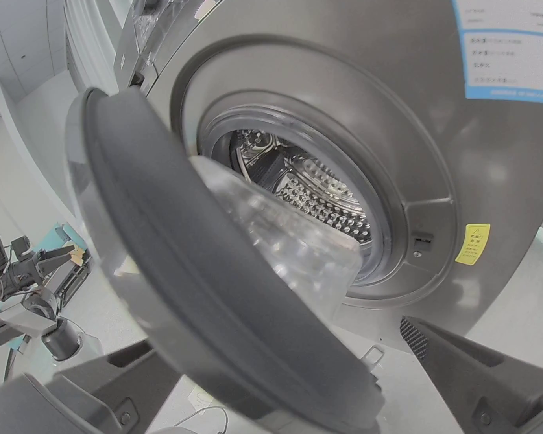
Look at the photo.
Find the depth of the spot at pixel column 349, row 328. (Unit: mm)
496 mm
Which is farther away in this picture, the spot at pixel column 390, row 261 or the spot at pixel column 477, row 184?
the spot at pixel column 390, row 261
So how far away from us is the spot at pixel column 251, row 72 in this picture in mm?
157 mm
